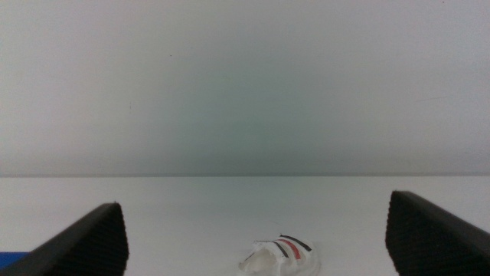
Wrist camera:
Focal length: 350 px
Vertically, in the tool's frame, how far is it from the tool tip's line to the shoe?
176 mm down
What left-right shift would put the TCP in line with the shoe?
30 mm to the right
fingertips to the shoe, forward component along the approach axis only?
approximately 208 mm
